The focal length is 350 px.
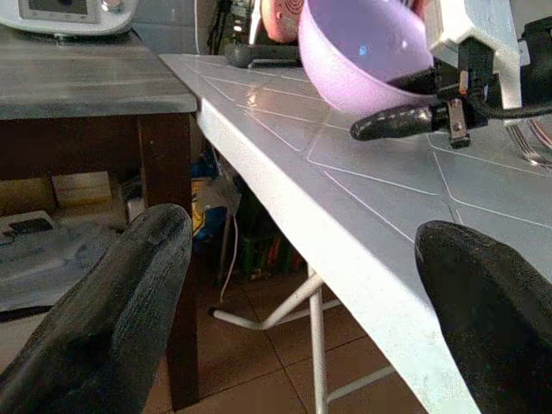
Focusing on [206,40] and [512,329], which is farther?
[206,40]

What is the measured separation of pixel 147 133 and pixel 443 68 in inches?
13.03

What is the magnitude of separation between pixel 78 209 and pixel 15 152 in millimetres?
611

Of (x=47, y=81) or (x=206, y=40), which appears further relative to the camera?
(x=206, y=40)

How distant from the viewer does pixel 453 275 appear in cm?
8.2

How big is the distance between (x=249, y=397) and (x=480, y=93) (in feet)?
2.788

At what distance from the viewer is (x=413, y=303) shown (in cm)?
16.3

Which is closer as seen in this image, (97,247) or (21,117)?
(21,117)

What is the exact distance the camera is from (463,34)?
186 millimetres

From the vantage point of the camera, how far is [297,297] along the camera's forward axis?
2.296 feet

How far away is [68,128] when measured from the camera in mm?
375

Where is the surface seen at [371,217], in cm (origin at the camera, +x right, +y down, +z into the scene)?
(5.6, 0.7, 21.2)

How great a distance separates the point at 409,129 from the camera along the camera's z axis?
0.803ft

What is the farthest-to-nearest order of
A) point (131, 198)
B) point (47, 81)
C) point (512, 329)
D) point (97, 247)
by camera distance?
point (131, 198) > point (97, 247) > point (47, 81) > point (512, 329)

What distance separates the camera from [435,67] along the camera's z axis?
242 mm

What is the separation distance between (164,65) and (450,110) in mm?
461

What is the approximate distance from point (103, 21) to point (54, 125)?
39.5cm

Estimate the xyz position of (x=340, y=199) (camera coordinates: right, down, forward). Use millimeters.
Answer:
(40, -4, 229)

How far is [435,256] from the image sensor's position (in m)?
0.091

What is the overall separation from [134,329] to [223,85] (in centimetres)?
46.3

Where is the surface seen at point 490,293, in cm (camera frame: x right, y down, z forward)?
(4.3, 1.8, 7.0)

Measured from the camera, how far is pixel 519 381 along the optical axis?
0.203 ft

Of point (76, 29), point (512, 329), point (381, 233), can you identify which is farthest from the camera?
point (76, 29)
